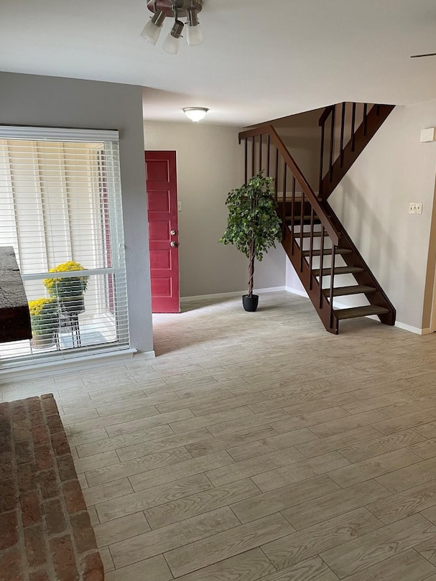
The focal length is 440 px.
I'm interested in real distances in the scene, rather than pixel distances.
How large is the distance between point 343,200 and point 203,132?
80.6 inches

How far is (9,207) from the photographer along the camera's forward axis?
335 cm

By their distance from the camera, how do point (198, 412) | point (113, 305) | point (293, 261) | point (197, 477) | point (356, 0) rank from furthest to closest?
point (293, 261) → point (113, 305) → point (198, 412) → point (197, 477) → point (356, 0)

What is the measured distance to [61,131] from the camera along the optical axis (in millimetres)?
3343

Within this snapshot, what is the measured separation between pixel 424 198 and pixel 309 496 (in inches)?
131

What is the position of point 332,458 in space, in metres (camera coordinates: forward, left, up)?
(2.49, -0.64, -0.94)

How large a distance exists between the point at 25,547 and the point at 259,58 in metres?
2.87

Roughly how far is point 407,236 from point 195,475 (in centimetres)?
347

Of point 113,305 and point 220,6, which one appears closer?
point 220,6

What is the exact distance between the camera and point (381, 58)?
2.86 metres

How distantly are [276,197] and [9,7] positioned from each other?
3.89 metres

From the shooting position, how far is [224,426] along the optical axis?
2846 mm

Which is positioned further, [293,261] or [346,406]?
[293,261]

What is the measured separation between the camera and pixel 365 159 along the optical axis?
5.08 m

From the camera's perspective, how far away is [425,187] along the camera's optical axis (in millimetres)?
4363

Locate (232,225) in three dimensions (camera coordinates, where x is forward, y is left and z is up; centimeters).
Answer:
(540, -17, 79)

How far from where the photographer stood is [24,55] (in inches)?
109

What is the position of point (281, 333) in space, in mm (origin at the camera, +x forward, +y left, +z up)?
(4724, -672, -457)

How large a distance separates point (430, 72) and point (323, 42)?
113cm

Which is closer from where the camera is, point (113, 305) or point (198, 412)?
point (198, 412)

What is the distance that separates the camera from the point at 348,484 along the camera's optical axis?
7.45 feet

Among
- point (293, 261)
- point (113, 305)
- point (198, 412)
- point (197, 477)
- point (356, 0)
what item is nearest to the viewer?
point (356, 0)

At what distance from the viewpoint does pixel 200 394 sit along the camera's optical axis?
3312 millimetres
